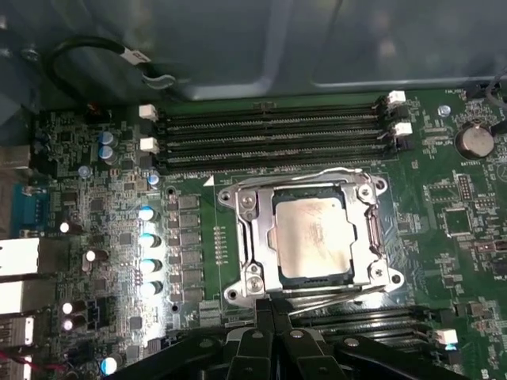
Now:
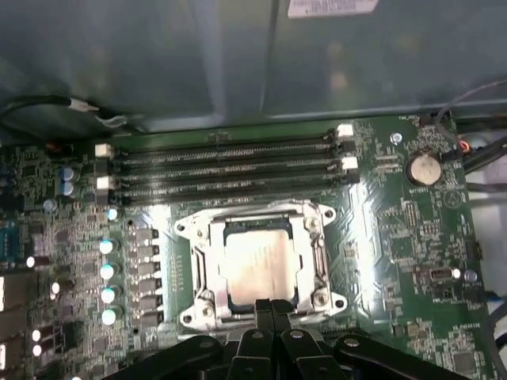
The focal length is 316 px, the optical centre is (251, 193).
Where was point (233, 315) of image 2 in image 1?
[283, 290]
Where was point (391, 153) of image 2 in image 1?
[440, 126]
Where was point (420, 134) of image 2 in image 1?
[467, 108]
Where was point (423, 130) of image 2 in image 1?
[470, 103]
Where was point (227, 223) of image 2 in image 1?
[276, 191]
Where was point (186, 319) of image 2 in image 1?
[231, 295]
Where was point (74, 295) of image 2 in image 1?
[107, 268]
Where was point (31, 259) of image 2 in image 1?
[65, 224]
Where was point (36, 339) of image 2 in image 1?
[67, 312]
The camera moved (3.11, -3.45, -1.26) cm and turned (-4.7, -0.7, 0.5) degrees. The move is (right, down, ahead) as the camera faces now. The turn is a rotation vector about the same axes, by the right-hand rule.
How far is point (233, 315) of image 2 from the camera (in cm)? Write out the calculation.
Match in image 1: (283, 290)
Lens distortion: small
Corrected for the turn = (283, 290) rotated by (4.7, 0.7, -0.5) degrees = (287, 262)
Shift in x = 287 − 233 = 54 px
Pixels from centre = 287 − 251 = 36 px
Depth = (focal length × move right − pixels from centre × move ahead) / shift = (316 × 3.11 − 36 × (-1.26)) / 54 = (982.76 − (-45.36)) / 54 = 1028.12 / 54 = 19.0 cm
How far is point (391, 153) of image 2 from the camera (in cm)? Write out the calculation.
Match in image 1: (440, 126)
Lens distortion: small
Corrected for the turn = (440, 126) rotated by (4.7, 0.7, -0.5) degrees = (449, 96)
Shift in x = 449 − 391 = 58 px
Pixels from centre = 449 − 251 = 198 px
Depth = (focal length × move right − pixels from centre × move ahead) / shift = (316 × 3.11 − 198 × (-1.26)) / 58 = (982.76 − (-249.48)) / 58 = 1232.24 / 58 = 21.2 cm
